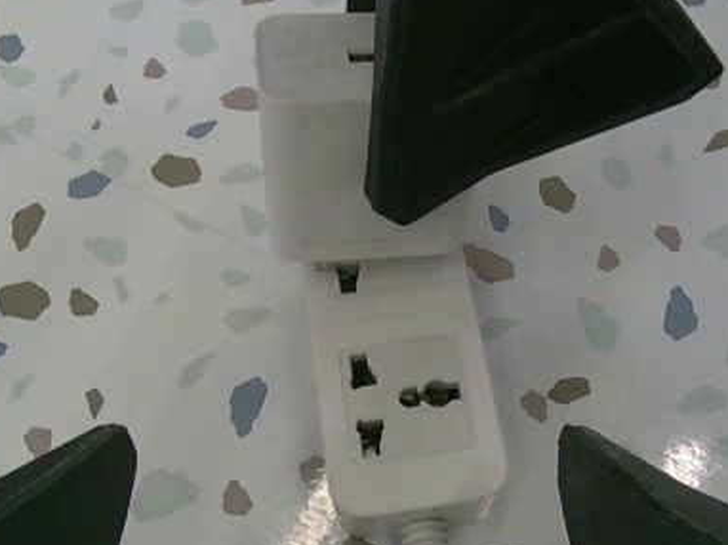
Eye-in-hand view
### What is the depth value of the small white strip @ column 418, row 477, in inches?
approximately 7.6 inches

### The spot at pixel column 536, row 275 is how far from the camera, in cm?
approximately 25.5 centimetres

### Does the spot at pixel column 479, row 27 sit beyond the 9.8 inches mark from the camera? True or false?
false

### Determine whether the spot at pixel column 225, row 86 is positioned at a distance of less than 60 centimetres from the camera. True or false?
true

